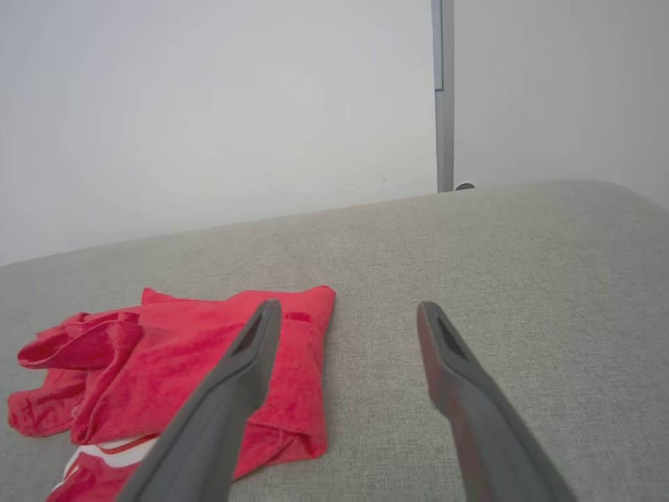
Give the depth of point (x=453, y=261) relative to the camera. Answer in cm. 32
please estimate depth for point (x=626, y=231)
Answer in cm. 33
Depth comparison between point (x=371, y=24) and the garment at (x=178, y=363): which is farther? point (x=371, y=24)
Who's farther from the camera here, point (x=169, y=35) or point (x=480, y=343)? point (x=169, y=35)
